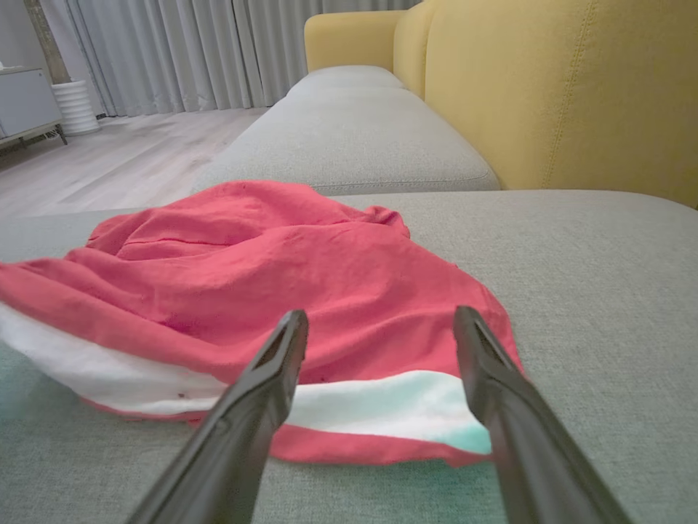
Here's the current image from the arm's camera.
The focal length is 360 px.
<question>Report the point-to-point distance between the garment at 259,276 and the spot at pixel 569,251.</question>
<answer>24.9cm</answer>
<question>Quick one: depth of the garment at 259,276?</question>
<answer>20.7cm</answer>
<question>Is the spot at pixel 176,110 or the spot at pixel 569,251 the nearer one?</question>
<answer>the spot at pixel 569,251</answer>
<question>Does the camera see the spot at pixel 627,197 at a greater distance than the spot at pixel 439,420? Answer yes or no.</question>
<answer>yes</answer>
